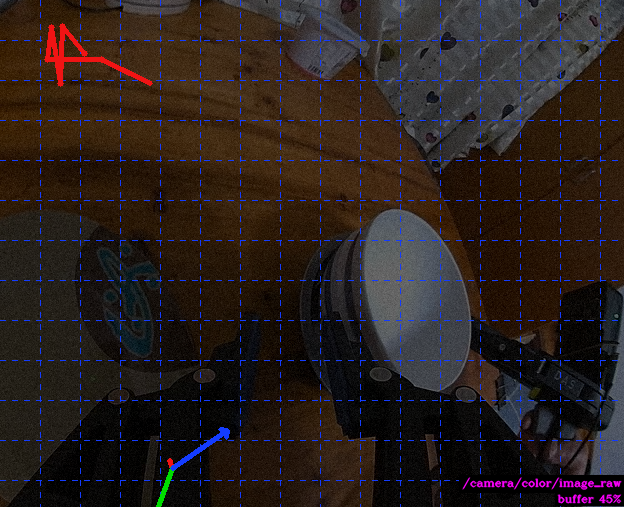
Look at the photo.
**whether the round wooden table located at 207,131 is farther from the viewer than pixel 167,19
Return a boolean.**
False

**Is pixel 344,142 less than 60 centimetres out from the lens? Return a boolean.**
True

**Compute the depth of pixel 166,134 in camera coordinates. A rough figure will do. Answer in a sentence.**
In camera coordinates, pixel 166,134 has a depth of 19 centimetres.

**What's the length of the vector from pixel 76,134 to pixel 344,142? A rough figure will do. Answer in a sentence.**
The real-world distance between pixel 76,134 and pixel 344,142 is approximately 29 centimetres.

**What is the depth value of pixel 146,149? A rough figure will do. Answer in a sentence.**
From where the picture was taken, pixel 146,149 is about 17 centimetres away.

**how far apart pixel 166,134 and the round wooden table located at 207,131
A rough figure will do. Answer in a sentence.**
Measured point to point, pixel 166,134 and the round wooden table located at 207,131 are 4 centimetres apart.

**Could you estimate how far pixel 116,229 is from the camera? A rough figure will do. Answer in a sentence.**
The distance between the lens and pixel 116,229 is 14 centimetres.

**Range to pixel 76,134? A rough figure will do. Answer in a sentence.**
Looking through the camera, pixel 76,134 is about 14 centimetres away.

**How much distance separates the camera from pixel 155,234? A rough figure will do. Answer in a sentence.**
Pixel 155,234 has a depth from the camera of 16 centimetres.

